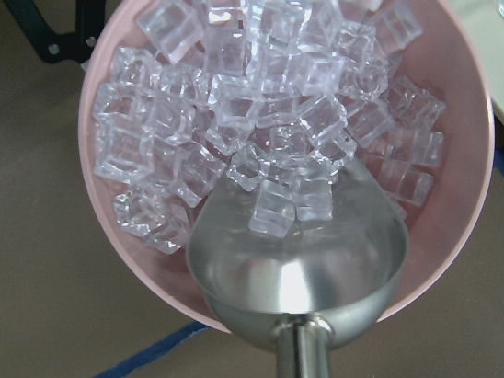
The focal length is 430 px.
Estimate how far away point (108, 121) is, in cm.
20.3
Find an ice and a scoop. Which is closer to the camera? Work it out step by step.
Ice: at (272, 218), depth ~ 19.4 cm
Scoop: at (299, 294), depth ~ 16.1 cm
Comparison: 16.1 < 19.4
Closer: scoop
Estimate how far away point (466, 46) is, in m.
0.210
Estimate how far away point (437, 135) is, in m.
0.228
